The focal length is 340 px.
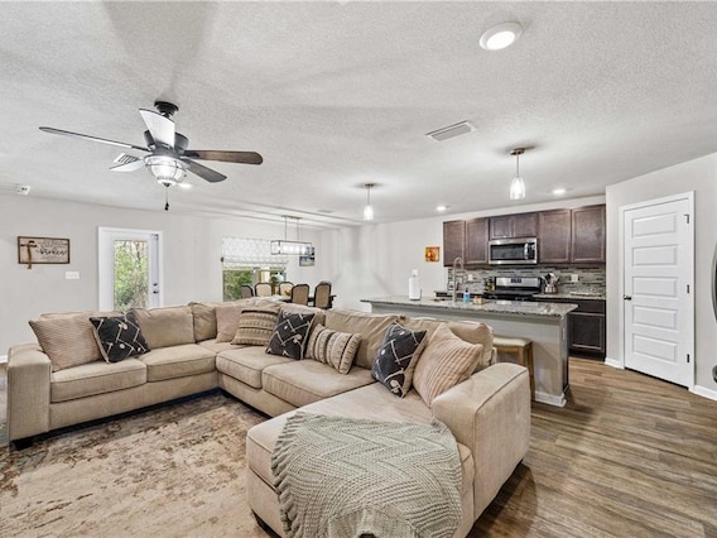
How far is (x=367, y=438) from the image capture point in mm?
1518

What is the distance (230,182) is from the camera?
13.3ft

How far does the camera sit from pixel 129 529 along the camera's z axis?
1.63 m

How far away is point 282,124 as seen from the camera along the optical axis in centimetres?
248

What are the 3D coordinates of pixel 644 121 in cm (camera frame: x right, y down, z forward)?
(210, -108, 258)

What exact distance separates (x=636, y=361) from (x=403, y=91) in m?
4.35

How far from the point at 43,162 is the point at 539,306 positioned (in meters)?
5.17

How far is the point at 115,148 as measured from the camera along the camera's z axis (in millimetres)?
2881

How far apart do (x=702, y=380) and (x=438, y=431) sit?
139 inches

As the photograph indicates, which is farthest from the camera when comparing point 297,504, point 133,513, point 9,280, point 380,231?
point 380,231

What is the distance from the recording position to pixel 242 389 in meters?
3.01

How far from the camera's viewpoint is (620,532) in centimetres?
171

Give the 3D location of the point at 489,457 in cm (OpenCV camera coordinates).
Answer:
(64, 93, 169)

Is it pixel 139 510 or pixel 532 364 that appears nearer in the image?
pixel 139 510

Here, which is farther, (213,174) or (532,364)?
(532,364)

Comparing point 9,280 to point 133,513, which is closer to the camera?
point 133,513

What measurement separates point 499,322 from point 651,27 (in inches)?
99.2

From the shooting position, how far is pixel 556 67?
185 cm

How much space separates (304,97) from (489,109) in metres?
1.24

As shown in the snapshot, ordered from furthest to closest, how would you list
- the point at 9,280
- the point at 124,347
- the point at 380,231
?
the point at 380,231
the point at 9,280
the point at 124,347

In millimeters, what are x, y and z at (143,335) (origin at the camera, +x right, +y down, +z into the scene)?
(-2171, 667, 3277)

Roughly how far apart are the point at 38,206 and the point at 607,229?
7995mm

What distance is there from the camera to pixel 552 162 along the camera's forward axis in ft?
11.4
